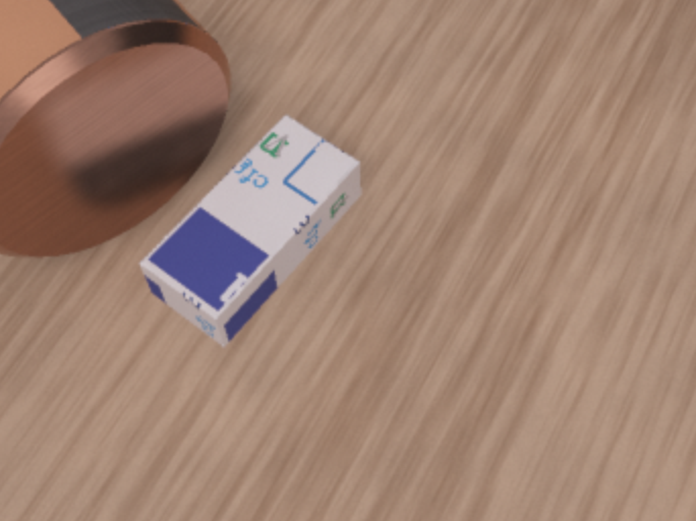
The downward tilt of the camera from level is 62°.
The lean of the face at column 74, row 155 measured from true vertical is 0°.
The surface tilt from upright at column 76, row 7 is 78°.
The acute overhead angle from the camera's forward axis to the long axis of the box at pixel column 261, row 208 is 41°.
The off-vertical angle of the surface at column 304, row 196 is 90°.
